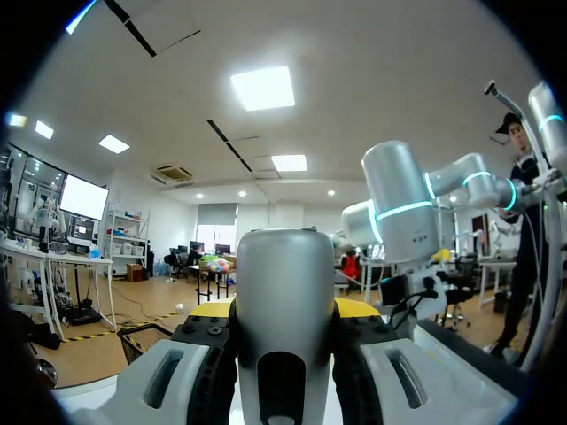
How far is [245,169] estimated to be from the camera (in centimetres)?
374.4

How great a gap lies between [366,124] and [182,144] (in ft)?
9.38

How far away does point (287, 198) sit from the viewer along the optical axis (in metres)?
5.24

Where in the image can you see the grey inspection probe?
(283, 282)

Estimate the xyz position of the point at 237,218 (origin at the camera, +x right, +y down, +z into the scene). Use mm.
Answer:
(-1425, -25, 5218)

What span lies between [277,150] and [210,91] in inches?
63.23

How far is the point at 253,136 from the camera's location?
258.5 cm

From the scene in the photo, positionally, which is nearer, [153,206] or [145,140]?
[145,140]

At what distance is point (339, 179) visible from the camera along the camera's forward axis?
13.283 feet

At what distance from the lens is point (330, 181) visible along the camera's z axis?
4.09 m

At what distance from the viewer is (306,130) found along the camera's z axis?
2.45 metres

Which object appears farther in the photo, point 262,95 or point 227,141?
point 227,141

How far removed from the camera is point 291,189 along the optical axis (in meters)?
4.55

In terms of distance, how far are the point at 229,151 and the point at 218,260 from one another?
190.1 centimetres

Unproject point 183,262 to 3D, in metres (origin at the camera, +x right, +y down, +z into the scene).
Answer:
(-2.868, 1.197, 4.509)

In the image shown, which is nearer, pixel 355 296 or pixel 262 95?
pixel 262 95

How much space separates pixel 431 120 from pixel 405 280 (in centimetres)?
271.3

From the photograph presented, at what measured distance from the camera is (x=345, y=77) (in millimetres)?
1438
